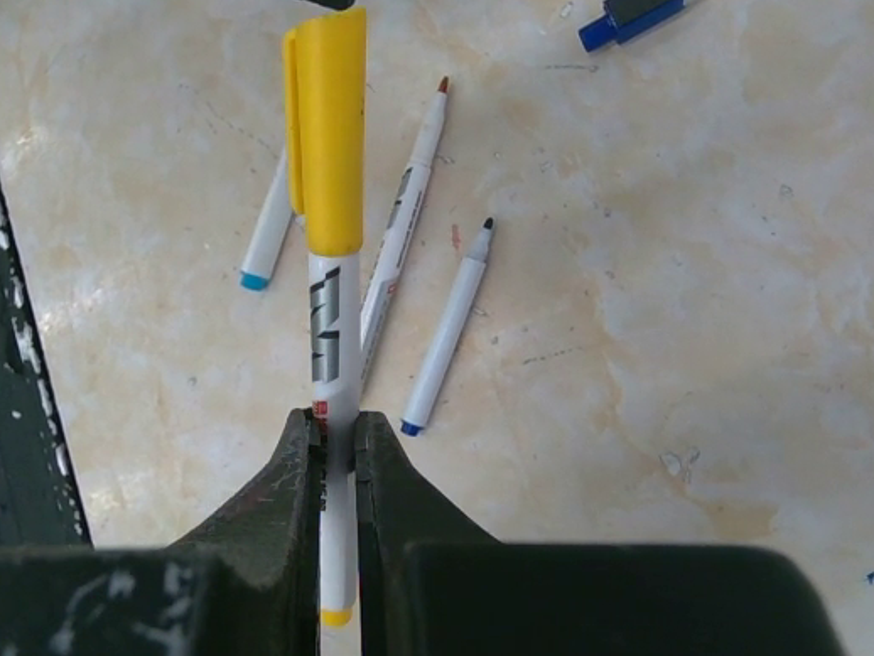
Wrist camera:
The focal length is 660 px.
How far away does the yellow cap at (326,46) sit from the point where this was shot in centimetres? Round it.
Approximately 11 cm.

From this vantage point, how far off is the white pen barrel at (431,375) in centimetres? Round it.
Approximately 25 cm.

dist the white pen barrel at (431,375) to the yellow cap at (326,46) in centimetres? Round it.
Approximately 16 cm.

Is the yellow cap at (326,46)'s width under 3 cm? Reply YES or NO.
YES.

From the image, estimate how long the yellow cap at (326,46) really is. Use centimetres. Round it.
Approximately 4 cm.

